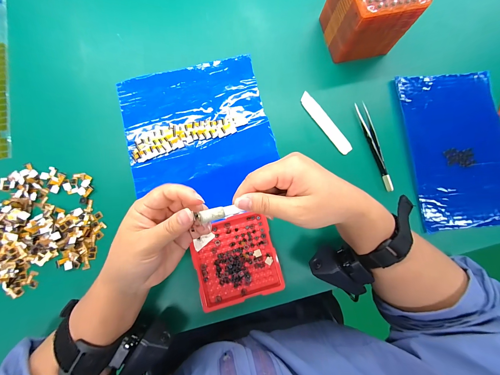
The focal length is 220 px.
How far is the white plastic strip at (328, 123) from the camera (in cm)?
31.3
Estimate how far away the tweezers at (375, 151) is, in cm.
30.6
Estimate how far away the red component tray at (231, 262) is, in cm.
27.7
